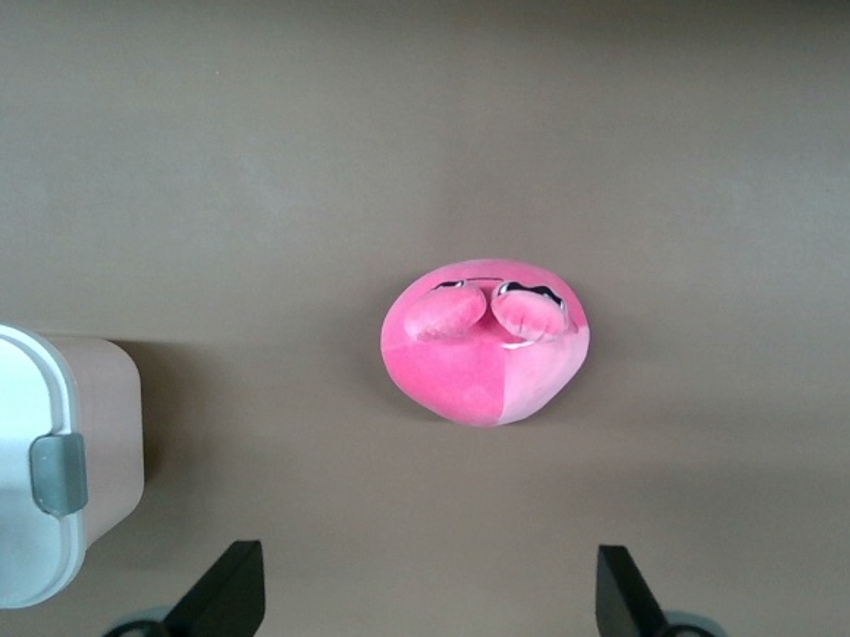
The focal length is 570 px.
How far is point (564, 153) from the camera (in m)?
0.553
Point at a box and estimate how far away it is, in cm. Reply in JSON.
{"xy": [59, 468], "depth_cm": 44.7}
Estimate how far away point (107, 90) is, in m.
0.554
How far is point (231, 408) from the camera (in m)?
0.596
